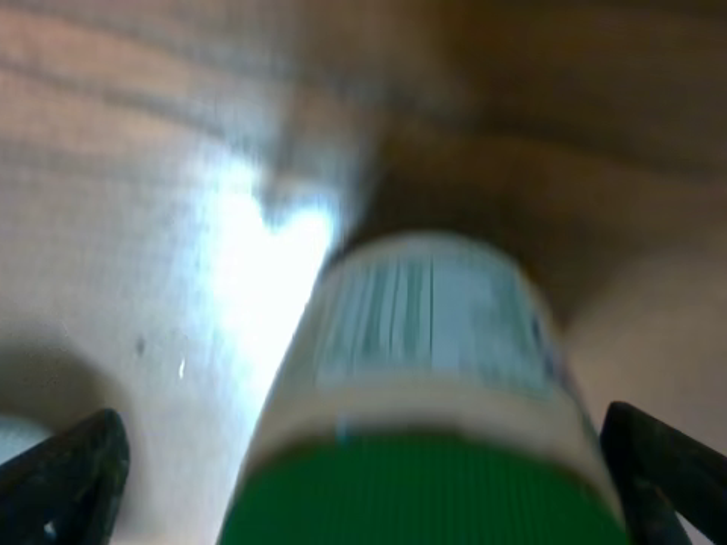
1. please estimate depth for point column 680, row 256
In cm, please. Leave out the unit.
11.5
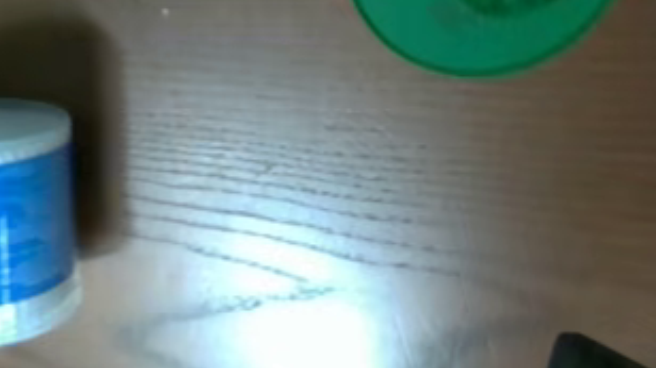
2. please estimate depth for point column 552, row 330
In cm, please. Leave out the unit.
30.0
